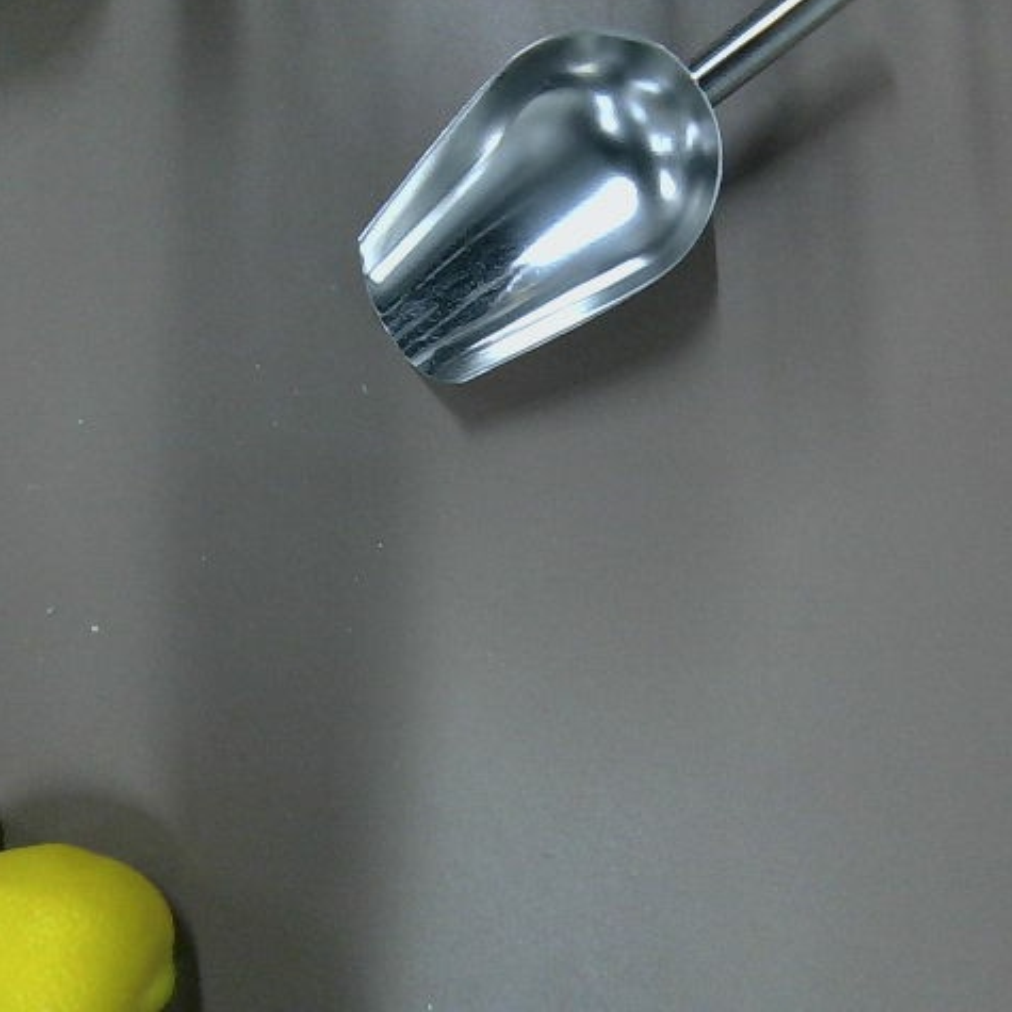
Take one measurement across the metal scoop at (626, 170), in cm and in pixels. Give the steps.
Real span ≈ 9.3 cm
Edge pixels: (506, 67), (701, 234)
Span in the image = √((701 − 506)² + (234 − 67)²) = 257 px
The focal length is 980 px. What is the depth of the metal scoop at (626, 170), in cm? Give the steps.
Distance from the camera = focal length × real span ÷ span in the image = 980 × 9.3 ÷ 257 = 35.5 cm
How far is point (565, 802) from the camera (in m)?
0.39
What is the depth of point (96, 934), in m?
0.34
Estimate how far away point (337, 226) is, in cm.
39.3
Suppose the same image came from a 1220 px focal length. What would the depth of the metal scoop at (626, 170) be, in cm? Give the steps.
Distance from the camera = focal length × real span ÷ span in the image = 1220 × 9.3 ÷ 257 = 44.1 cm
